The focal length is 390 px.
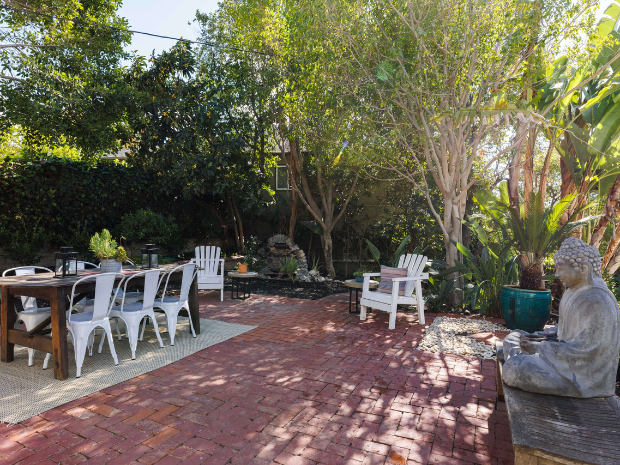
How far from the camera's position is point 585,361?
2.24m

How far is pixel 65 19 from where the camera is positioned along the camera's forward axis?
275 inches

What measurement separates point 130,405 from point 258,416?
1.04 m

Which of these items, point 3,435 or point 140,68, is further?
point 140,68

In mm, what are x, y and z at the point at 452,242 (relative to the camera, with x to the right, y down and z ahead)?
(2372, 173, 6600)

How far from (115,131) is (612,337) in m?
8.37

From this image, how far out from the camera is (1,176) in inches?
257

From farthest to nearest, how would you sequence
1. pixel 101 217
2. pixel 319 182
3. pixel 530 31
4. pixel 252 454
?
pixel 319 182 > pixel 101 217 > pixel 530 31 > pixel 252 454

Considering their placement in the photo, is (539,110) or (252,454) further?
(539,110)

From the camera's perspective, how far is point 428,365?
4081 mm

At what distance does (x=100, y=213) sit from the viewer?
824cm

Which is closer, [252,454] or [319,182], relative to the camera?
[252,454]

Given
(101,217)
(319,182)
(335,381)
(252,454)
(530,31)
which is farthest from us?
(319,182)

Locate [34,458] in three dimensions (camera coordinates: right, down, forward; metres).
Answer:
(-1.68, 1.37, 2.32)

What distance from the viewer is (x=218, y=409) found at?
301cm

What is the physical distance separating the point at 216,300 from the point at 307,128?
4247 mm

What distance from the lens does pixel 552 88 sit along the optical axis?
18.8 feet

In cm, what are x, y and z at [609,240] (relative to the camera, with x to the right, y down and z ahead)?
(480, 12, 644)

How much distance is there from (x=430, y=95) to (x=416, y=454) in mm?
5533

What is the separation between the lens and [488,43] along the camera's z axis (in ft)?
18.3

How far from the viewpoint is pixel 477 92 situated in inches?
259

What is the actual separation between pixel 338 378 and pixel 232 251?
27.7 feet

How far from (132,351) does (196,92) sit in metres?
6.96
